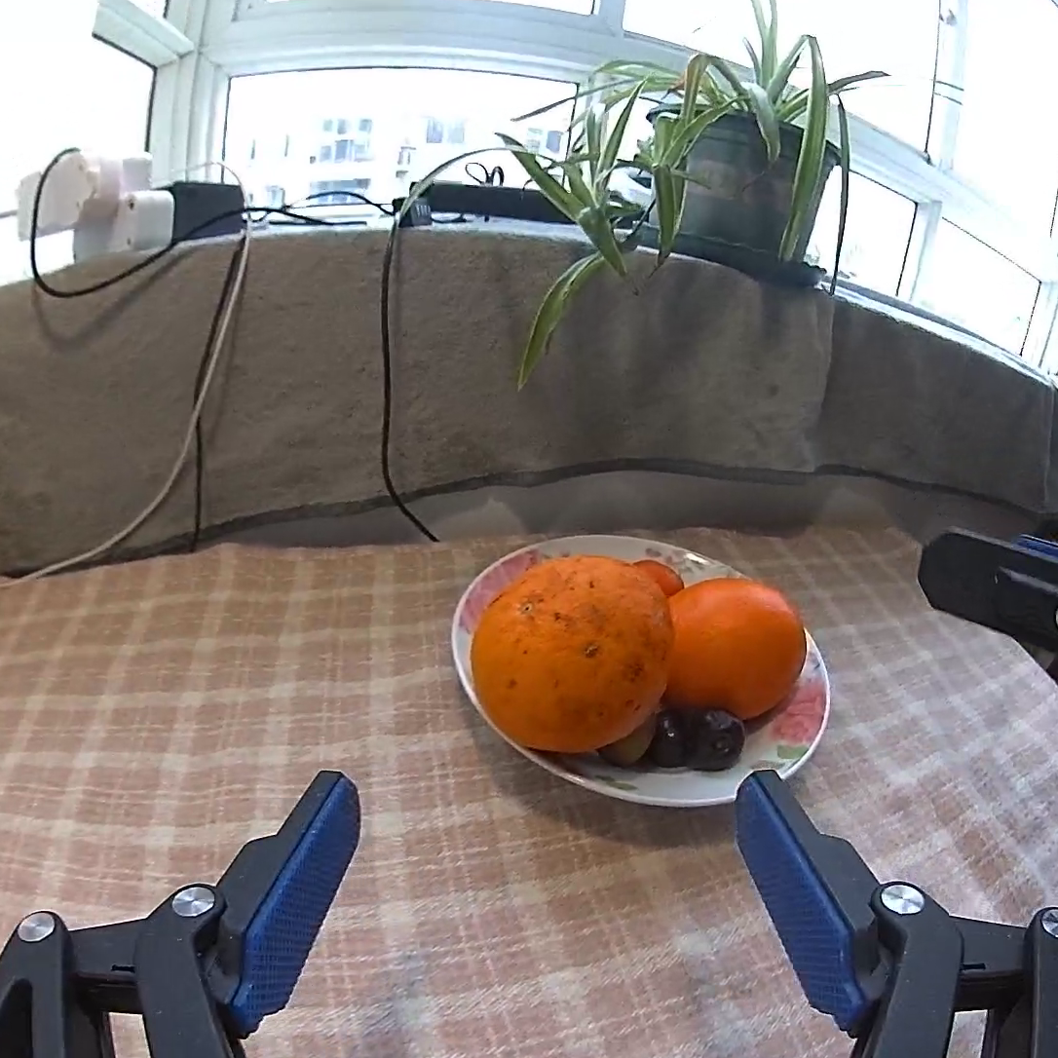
quick one: does the orange at (x=572, y=646) move right or left to get to the plate at (x=783, y=738)? Format: JSON
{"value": "right"}
Looking from the orange at (x=572, y=646) in the image, is the pink plaid cloth at (x=550, y=1020) up or down? Format: JSON
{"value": "down"}
Tell me whether the plate at (x=783, y=738) is left or right of the pink plaid cloth at (x=550, y=1020) in the image. Format: JSON
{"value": "right"}
Does the orange at (x=572, y=646) measure less than 3.6 cm in width? Format: JSON
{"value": false}
With respect to the camera, is the pink plaid cloth at (x=550, y=1020) moved farther or closer when it's brought to the plate at (x=783, y=738)? Format: JSON
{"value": "farther"}
To be placed on the pink plaid cloth at (x=550, y=1020), does the plate at (x=783, y=738) have to go down or up in the frame? Format: JSON
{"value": "down"}
